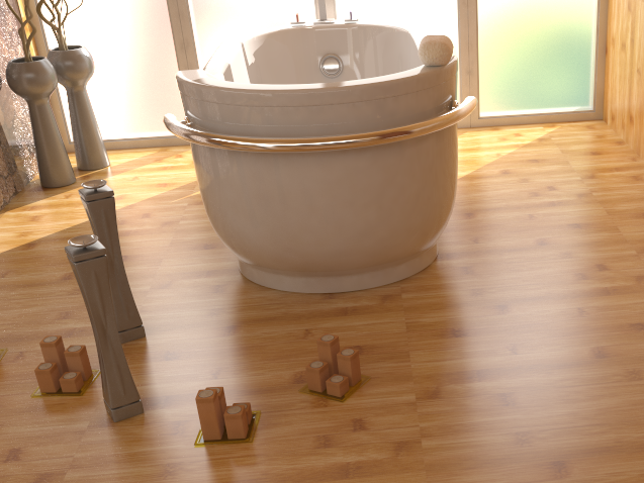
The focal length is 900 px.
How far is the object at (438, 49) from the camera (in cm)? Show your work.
Edge pixels: (418, 50), (453, 50)
Real span ≈ 10.5 cm
Apparent span = 453 - 418 = 35 px
Depth = focal length × real span / apparent span = 900 × 10.5 / 35 = 270.0 cm
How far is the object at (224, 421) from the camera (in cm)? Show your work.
Edge pixels: (199, 416), (259, 416)
Real span ≈ 14.9 cm
Apparent span = 259 - 199 = 60 px
Depth = focal length × real span / apparent span = 900 × 14.9 / 60 = 223.5 cm
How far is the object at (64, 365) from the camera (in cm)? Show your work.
Edge pixels: (59, 335), (59, 393)
Real span ≈ 15.6 cm
Apparent span = 393 - 335 = 58 px
Depth = focal length × real span / apparent span = 900 × 15.6 / 58 = 242.1 cm
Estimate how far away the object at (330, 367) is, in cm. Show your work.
Edge pixels: (334, 335), (307, 393)
Real span ≈ 17.0 cm
Apparent span = √((334 - 307)² + (393 - 335)²) = 64 px
Depth = focal length × real span / apparent span = 900 × 17.0 / 64 = 239.1 cm
